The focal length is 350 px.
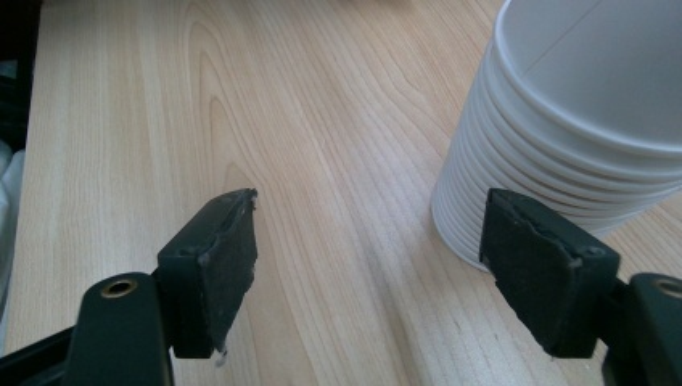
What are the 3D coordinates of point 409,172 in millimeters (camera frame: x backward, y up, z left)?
(-201, 11, -40)

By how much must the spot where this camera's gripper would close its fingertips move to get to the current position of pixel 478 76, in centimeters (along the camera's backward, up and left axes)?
(-0.3, 4.5, -3.7)

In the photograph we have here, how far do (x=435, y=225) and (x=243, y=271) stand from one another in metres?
0.12

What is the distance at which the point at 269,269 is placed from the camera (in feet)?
0.59

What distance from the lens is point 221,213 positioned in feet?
0.28

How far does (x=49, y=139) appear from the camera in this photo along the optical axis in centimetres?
23.0

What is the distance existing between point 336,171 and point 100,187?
0.14 meters

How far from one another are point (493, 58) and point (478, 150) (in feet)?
0.10

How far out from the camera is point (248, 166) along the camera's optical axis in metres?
0.21

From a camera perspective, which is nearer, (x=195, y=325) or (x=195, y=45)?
(x=195, y=325)

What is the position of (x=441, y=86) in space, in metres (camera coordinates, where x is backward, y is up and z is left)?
(-0.232, 0.071, -0.067)

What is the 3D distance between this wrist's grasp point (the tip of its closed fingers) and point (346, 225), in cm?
7.6

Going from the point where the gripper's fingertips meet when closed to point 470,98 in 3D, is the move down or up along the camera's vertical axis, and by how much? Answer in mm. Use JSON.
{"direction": "up", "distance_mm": 40}

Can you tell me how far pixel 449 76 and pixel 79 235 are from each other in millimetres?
246

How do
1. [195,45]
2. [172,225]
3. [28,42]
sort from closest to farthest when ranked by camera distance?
[172,225]
[195,45]
[28,42]

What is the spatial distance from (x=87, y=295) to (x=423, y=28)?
0.27 metres

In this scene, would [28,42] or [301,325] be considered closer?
[301,325]

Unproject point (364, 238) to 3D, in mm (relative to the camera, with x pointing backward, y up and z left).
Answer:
(-183, -24, -13)

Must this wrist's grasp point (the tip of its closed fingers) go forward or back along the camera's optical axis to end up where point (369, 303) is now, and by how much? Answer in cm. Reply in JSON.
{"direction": "forward", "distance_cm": 5.5}

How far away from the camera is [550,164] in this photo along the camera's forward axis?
9.5 cm

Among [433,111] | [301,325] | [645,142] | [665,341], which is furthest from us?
[433,111]

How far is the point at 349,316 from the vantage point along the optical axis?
165 millimetres

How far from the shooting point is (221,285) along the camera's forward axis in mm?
74

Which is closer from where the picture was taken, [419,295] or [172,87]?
[419,295]

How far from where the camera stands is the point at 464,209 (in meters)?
0.15

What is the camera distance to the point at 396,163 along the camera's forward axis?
8.06 inches

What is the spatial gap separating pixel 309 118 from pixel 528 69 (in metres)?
0.15
